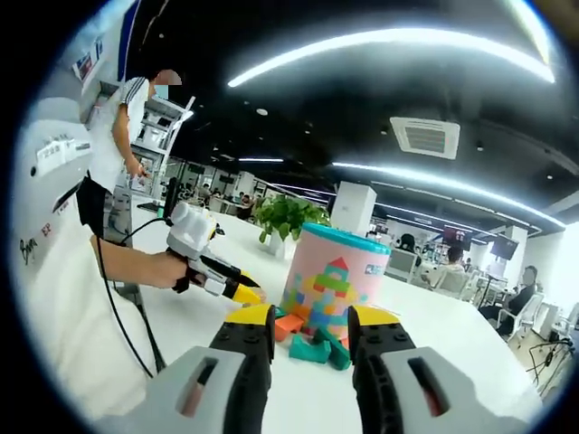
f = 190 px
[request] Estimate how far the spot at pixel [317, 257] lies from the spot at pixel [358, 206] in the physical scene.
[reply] 18.6ft
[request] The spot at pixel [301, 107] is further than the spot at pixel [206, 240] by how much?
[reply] 8.3ft
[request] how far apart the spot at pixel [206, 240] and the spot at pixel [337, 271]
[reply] 0.7ft
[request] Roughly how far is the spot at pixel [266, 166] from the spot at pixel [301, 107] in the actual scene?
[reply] 10.1ft
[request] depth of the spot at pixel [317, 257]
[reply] 1.1ft
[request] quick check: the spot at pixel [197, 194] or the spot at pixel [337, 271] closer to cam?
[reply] the spot at pixel [337, 271]
